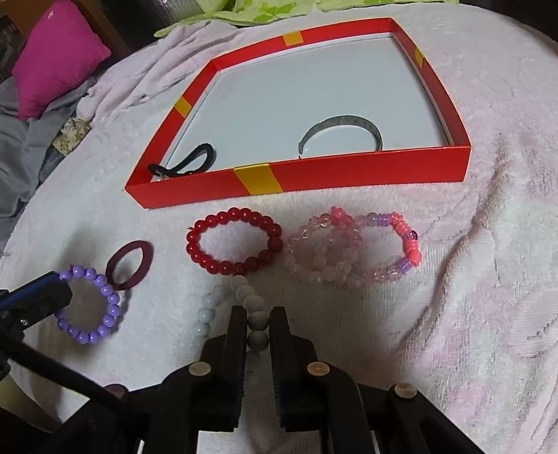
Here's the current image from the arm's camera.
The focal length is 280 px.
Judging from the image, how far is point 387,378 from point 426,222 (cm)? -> 8.8
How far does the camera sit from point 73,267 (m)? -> 0.150
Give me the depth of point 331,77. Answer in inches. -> 10.1
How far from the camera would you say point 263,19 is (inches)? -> 21.0
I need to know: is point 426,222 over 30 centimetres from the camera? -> No
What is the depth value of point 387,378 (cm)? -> 11.1
